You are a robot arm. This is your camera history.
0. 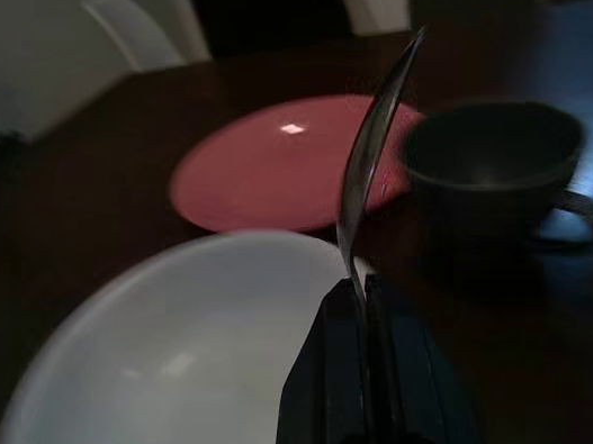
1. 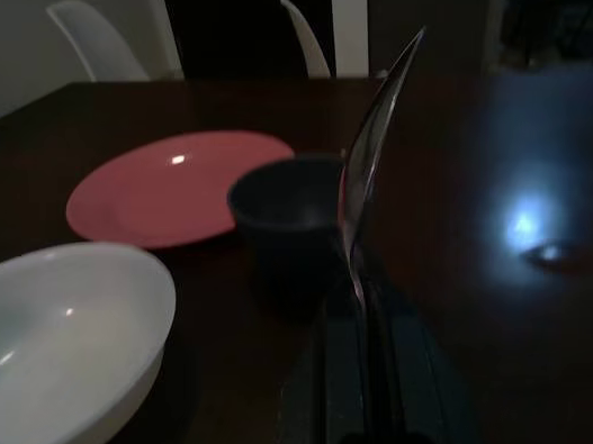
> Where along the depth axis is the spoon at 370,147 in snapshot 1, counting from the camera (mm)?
roughly 95 millimeters
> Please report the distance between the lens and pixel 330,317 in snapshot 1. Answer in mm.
roughly 82 millimeters
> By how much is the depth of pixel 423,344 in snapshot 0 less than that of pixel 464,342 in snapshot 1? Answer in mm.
184 millimeters
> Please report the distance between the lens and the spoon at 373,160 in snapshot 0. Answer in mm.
roughly 99 millimeters
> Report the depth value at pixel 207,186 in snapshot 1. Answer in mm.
roughly 448 millimeters
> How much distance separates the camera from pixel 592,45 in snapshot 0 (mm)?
roughly 446 millimeters
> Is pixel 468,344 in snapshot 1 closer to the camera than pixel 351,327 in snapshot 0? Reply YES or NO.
NO
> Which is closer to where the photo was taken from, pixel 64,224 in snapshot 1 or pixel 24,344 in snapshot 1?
pixel 24,344 in snapshot 1
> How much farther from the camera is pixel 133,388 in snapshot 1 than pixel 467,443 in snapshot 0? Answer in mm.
137 millimeters
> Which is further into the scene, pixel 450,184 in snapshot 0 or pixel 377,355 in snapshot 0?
pixel 450,184 in snapshot 0
